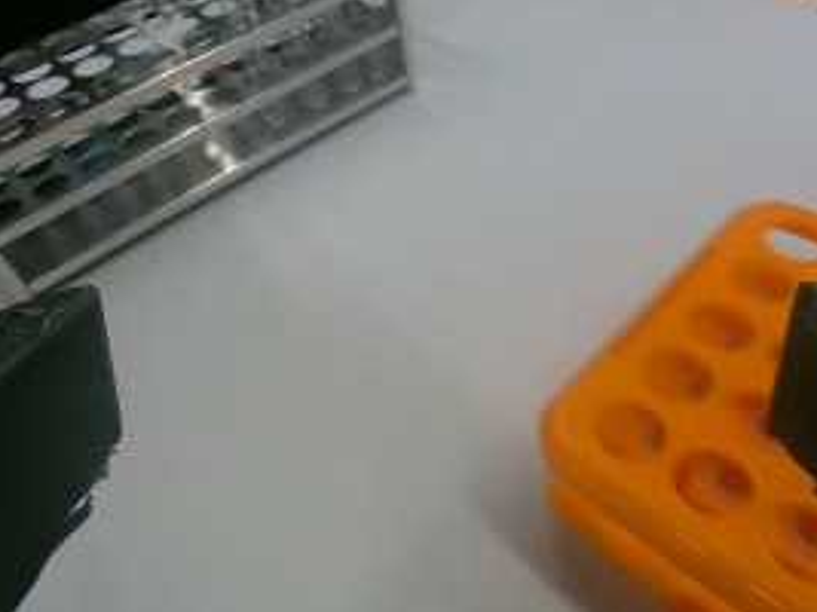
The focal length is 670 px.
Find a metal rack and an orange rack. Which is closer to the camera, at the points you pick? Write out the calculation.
Metal rack: at (96, 169), depth ≈ 31.4 cm
Orange rack: at (680, 491), depth ≈ 15.9 cm
Compare the depths: 15.9 < 31.4
Answer: orange rack
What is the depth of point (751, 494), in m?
0.155
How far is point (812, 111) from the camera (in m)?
0.323
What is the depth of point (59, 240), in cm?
31.1
